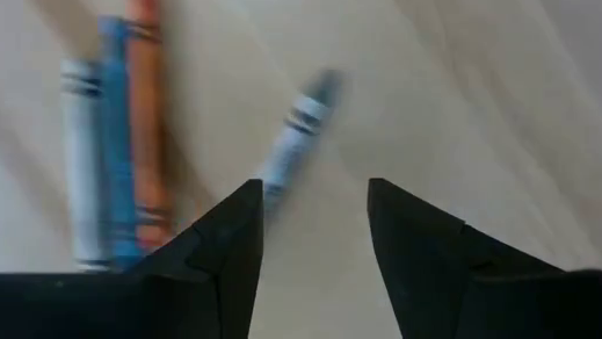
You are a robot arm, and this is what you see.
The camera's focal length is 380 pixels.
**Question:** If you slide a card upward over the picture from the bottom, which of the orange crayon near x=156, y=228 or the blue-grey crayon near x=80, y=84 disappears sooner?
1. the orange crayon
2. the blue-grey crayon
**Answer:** 1

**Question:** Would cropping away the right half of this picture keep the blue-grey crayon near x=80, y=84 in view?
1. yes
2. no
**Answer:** 1

